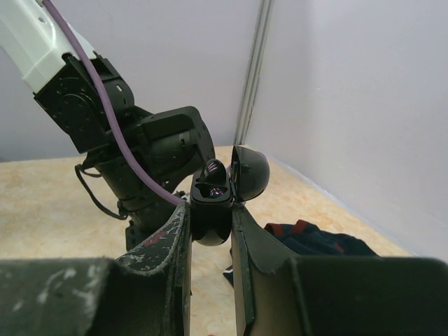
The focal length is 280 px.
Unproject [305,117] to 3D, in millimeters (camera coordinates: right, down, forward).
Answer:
(234, -150, 785)

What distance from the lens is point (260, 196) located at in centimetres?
67.2

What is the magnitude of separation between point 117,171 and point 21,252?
265mm

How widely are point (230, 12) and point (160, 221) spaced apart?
0.719 metres

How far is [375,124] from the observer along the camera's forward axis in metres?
0.618

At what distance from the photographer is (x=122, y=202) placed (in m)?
0.307

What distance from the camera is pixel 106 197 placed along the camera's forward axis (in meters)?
0.560

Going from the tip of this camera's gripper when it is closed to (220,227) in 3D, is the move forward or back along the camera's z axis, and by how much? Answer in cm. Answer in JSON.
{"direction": "back", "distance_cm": 2.2}

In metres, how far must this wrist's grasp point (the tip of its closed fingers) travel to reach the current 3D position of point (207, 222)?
0.025

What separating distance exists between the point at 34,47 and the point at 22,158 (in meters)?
0.580

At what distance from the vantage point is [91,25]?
643 mm

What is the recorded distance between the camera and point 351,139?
0.673m

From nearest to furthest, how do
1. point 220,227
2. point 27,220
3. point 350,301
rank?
1. point 350,301
2. point 220,227
3. point 27,220

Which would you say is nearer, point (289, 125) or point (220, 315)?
point (220, 315)

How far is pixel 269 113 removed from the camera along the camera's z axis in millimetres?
907

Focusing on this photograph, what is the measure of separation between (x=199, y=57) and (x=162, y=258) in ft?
2.708

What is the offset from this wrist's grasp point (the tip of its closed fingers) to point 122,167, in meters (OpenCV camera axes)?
(-0.097, -0.023, 0.124)

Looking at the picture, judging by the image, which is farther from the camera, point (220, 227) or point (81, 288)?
point (220, 227)

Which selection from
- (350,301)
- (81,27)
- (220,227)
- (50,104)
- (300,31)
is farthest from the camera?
(300,31)

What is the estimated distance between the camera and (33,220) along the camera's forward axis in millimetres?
466

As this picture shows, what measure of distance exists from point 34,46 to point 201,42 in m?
0.625

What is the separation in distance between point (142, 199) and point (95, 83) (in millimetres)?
124

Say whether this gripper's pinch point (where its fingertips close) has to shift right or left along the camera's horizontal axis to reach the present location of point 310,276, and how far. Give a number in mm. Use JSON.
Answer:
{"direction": "right", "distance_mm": 16}

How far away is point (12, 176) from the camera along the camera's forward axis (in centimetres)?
57.2

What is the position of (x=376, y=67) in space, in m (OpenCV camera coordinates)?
(0.339, -0.228, 0.603)

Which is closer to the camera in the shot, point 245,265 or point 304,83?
point 245,265

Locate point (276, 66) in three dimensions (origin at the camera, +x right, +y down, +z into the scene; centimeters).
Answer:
(16.4, -32.5, 85.7)
